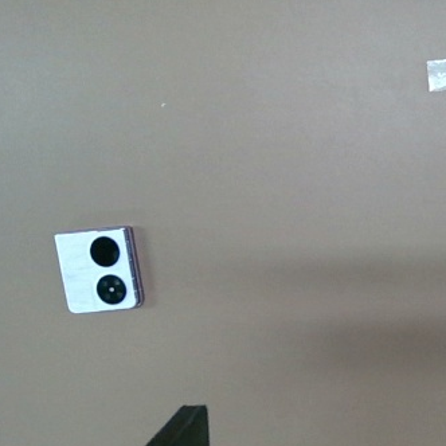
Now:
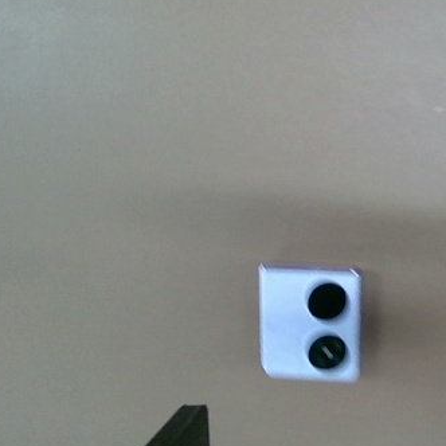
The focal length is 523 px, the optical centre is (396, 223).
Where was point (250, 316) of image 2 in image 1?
[59, 274]
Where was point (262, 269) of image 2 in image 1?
[56, 235]
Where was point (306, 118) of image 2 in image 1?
[73, 124]
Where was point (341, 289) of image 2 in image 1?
[113, 241]
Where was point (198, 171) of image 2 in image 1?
[3, 172]
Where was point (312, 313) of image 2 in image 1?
[96, 262]
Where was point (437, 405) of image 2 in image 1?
[204, 319]
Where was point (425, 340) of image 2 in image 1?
[185, 272]
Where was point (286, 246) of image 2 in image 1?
[76, 218]
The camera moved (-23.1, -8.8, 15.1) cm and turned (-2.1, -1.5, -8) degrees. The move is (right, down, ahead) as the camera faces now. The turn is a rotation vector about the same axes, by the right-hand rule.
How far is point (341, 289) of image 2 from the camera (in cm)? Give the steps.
Same point in image 1: (113, 241)
Lens distortion: small
With the camera's turn undone = (113, 241) rotated by (2.1, 1.5, 8) degrees = (132, 184)
Shift in x = 132 − 341 = -209 px
Pixels from centre = 132 − 396 = -264 px
Depth = (focal length × move right − pixels from centre × move ahead) / shift = (523 × (-23.1) − (-264) × 15.1) / (-209) = (-12081.3 − (-3986.4)) / (-209) = -8094.9 / (-209) = 38.7 cm
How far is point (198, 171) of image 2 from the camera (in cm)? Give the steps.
Same point in image 1: (3, 172)
Lens distortion: too large to triangulate
Depth ≈ 39.0 cm
